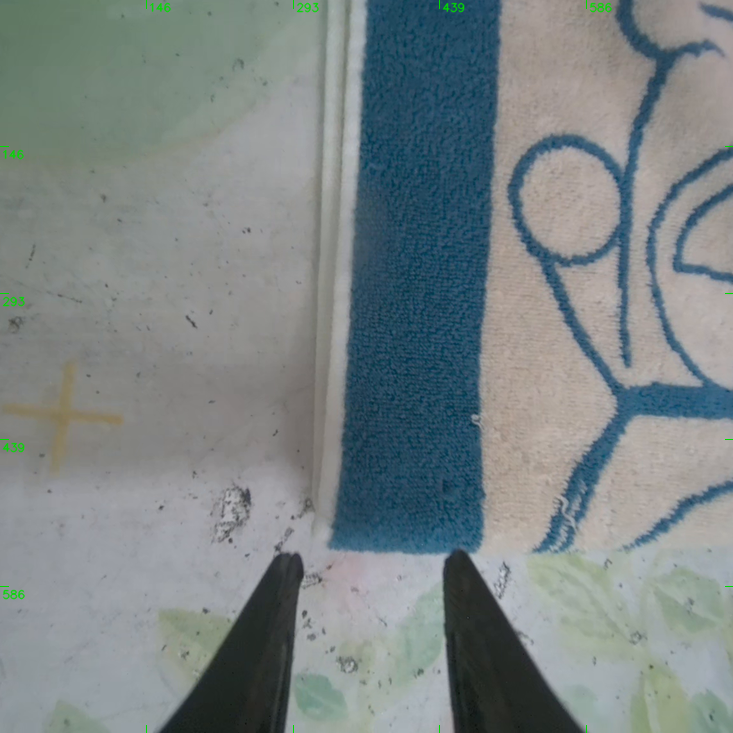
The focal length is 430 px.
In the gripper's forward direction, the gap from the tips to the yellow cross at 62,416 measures 4.9 centimeters.
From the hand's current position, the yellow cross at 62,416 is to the left.
